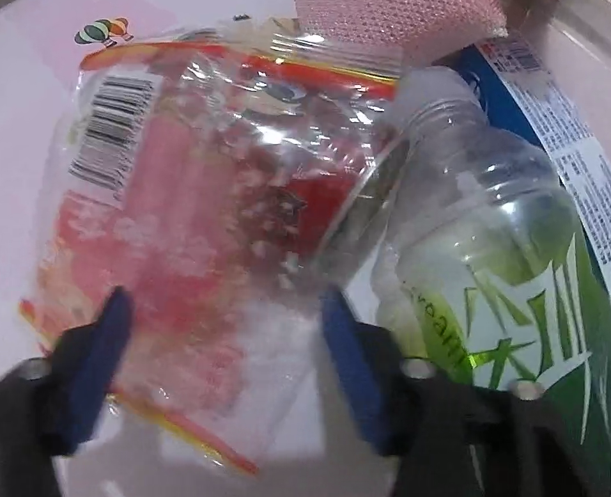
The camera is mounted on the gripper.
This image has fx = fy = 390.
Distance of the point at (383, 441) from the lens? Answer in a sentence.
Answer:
The camera sees the point at (383, 441) at a depth of 7.2 cm.
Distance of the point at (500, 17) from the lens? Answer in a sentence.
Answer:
The camera sees the point at (500, 17) at a depth of 12.1 cm.
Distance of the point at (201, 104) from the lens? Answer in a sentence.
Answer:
The camera sees the point at (201, 104) at a depth of 11.5 cm.
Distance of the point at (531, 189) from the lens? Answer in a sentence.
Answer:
The camera sees the point at (531, 189) at a depth of 10.5 cm.
